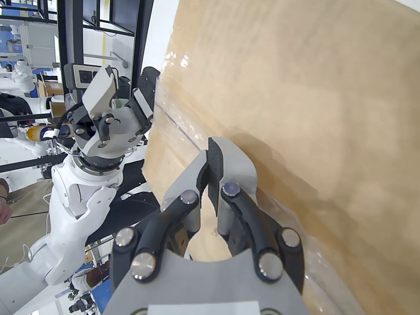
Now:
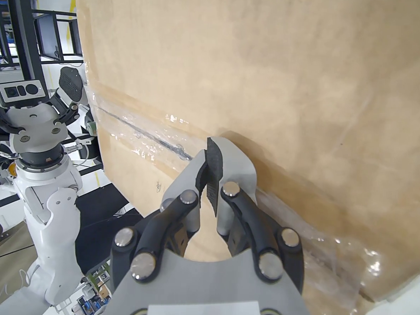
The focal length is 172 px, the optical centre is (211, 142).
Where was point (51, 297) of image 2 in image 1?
[52, 280]
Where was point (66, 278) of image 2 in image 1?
[72, 265]
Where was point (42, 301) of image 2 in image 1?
[41, 281]
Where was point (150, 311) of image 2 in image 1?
on the gripper
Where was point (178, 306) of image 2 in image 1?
on the gripper
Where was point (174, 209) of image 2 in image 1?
on the gripper
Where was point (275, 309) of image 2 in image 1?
on the gripper
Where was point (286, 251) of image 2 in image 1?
on the gripper
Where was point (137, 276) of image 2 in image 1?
on the gripper
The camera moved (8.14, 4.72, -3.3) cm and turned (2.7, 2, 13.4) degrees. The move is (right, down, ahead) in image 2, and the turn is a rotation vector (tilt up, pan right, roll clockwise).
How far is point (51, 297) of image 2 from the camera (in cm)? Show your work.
In image 1: (52, 280)
Lens distortion: too large to triangulate
Estimated depth ≈ 38.2 cm
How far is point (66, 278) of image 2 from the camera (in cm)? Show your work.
In image 1: (72, 265)
Lens distortion: too large to triangulate
Estimated depth ≈ 40.0 cm
